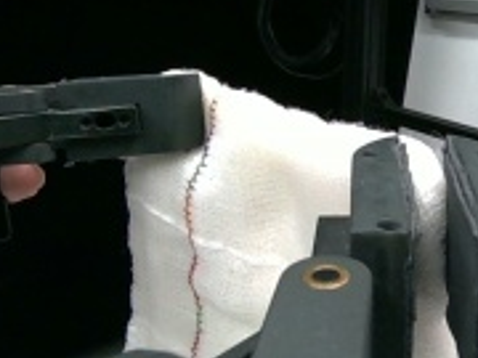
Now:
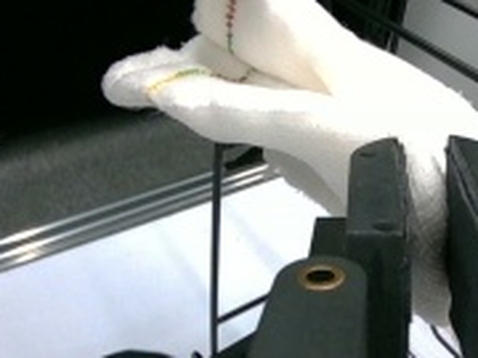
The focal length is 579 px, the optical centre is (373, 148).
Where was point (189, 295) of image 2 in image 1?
out of view
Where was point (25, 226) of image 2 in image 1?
out of view
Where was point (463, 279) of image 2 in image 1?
on the gripper
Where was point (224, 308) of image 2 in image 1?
out of view
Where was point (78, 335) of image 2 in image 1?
out of view
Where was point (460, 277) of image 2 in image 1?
on the gripper
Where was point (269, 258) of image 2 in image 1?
out of view
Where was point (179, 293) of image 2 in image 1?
out of view
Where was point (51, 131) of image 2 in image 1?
out of view
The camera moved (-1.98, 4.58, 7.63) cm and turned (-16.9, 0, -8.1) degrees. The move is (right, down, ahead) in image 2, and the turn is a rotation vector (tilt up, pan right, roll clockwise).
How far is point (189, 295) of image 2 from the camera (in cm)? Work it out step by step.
Same point in image 1: out of view, so can't triangulate
Depth by eye ≈ 43.2 cm
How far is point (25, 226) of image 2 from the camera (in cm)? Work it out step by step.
Same point in image 1: out of view, so can't triangulate
Depth by eye ≈ 127.7 cm
